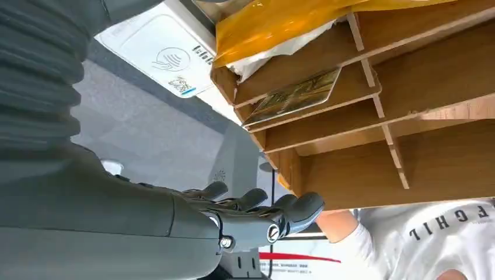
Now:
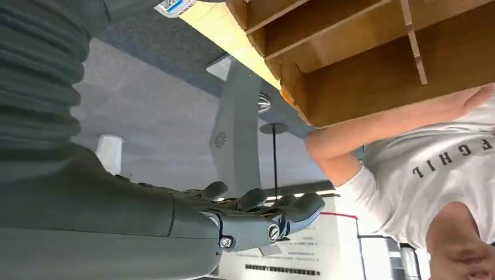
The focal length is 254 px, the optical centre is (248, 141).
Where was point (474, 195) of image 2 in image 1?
[473, 264]
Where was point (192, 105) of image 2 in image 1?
[196, 139]
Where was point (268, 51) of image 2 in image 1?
[268, 146]
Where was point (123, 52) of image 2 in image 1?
[135, 87]
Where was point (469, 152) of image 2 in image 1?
[465, 218]
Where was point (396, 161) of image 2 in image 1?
[392, 221]
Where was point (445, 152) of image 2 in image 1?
[442, 215]
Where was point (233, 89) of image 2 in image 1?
[237, 130]
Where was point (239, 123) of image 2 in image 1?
[240, 163]
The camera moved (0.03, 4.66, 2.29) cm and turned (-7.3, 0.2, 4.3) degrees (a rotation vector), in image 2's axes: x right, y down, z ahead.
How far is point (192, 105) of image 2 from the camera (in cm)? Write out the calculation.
In image 1: (196, 139)
Lens distortion: small
With the camera's turn undone = (196, 139) rotated by (7.3, -0.2, -4.3) degrees = (193, 110)
Parallax in y = 110 - 105 = 5 px, too small to triangulate
Depth ≈ 210.2 cm
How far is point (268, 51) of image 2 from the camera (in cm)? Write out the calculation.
In image 1: (268, 146)
Lens distortion: small
With the camera's turn undone = (268, 146) rotated by (7.3, -0.2, -4.3) degrees = (266, 112)
Parallax in y = 112 - 51 = 61 px
Pixels from centre = 112 - 141 = -29 px
Depth = (focal length · move down - pixels from centre · move ahead) / parallax = (254 · 4.66 - (-29) · 2.29) / 61 = (1183.64 - (-66.41)) / 61 = 1250.05 / 61 = 20.5 cm
